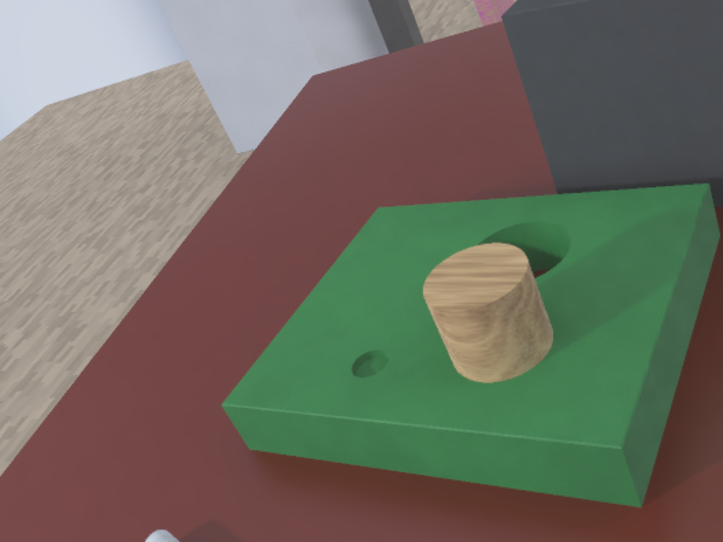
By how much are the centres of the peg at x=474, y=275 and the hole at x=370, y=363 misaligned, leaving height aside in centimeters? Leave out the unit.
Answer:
5.0
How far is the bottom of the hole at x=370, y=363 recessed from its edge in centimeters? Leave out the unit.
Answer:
0.3
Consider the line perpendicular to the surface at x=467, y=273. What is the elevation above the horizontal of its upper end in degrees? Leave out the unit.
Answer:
90
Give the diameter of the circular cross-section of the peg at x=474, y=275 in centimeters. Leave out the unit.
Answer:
3.6
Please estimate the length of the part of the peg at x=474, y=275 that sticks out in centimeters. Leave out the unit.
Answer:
3.0
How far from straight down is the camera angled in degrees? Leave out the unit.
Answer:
61
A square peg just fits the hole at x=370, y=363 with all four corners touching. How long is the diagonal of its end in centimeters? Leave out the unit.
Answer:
1.5
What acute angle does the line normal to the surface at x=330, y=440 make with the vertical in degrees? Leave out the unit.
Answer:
90
